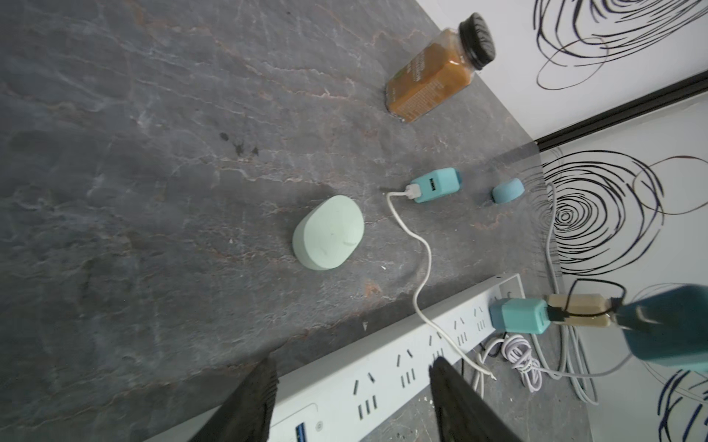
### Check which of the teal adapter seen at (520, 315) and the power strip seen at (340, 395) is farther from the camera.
teal adapter

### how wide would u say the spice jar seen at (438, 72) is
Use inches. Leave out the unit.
2.1

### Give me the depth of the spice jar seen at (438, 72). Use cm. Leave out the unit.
23.8

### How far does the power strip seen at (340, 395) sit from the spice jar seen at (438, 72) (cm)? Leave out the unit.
26.6

